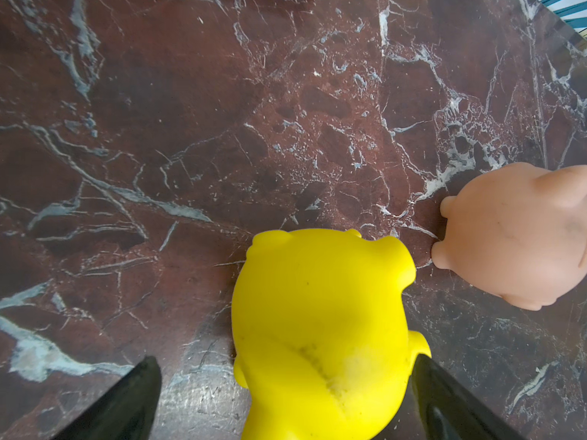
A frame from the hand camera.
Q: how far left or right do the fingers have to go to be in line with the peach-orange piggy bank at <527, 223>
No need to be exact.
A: Relative to the jaws, the side-to-side position of the peach-orange piggy bank at <527, 223> is 0.19 m to the right.
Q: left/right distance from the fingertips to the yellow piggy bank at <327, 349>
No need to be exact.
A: The left/right displacement of the yellow piggy bank at <327, 349> relative to the tool tip is 0.02 m to the right.
